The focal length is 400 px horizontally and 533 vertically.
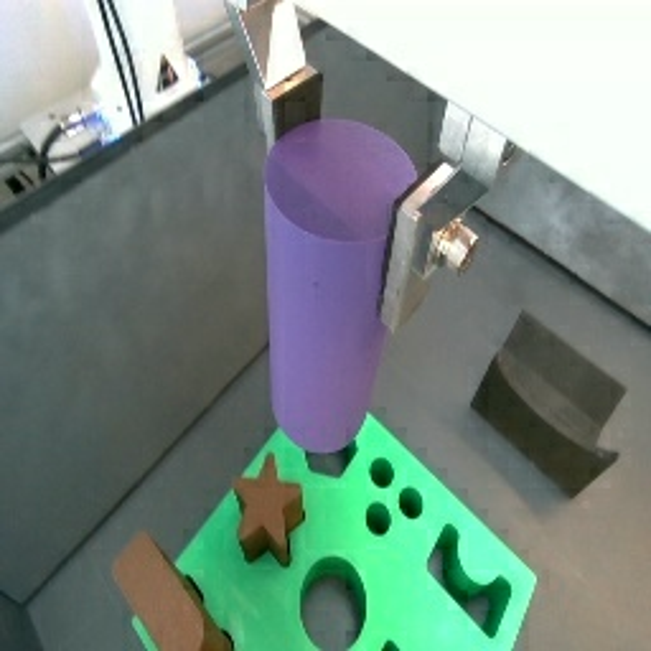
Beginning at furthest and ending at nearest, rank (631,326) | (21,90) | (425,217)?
(21,90) > (631,326) > (425,217)

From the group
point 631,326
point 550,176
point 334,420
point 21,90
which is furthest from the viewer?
point 21,90

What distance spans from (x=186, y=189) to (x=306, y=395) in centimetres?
31.2

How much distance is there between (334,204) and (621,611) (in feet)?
1.364

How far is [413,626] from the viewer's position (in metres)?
0.304

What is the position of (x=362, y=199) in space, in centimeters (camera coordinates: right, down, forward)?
(1.4, -3.1, 12.9)

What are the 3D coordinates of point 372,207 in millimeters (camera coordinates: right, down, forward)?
(18, -29, 128)

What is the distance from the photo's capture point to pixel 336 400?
0.171 m

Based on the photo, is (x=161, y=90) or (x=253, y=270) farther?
(x=161, y=90)

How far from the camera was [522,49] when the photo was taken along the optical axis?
0.062 meters

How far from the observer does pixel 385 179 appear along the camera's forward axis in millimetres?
136

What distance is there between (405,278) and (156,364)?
1.135ft

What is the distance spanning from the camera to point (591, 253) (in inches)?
20.47

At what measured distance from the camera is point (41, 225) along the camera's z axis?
351 mm

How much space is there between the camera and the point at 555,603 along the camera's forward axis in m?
0.357

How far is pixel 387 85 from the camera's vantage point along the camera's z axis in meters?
0.570

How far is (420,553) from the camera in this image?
329 millimetres

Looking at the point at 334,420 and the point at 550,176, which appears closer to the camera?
the point at 334,420

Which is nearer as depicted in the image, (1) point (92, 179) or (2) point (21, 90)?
(1) point (92, 179)

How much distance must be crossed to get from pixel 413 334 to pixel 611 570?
0.852 ft

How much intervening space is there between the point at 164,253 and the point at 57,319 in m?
0.107

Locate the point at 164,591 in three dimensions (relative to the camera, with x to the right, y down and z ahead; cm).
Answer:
(-8.6, 11.1, 22.2)

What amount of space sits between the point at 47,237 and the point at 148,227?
87 mm
